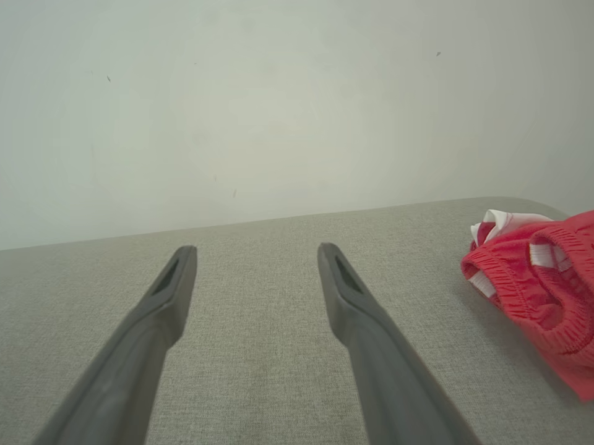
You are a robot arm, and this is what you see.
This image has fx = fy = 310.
At what distance from the camera does the point at (361,149) appear? Use a full sentence. In this image, the depth of the point at (361,149) is roughly 61.0 centimeters.
How much distance separates the camera from the point at (370,68)? Use a full sentence. The point at (370,68) lies at roughly 55.9 centimeters from the camera.
What's the camera depth reading for the point at (411,59)? Use a full sentence. By my estimate, the point at (411,59) is 55.5 centimeters from the camera.
